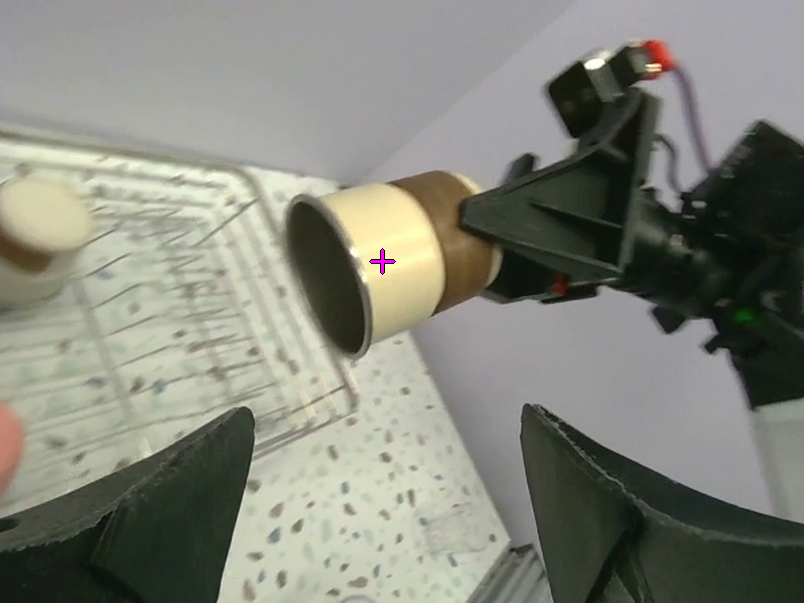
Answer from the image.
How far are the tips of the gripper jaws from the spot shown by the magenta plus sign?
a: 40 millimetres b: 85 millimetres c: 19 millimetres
b
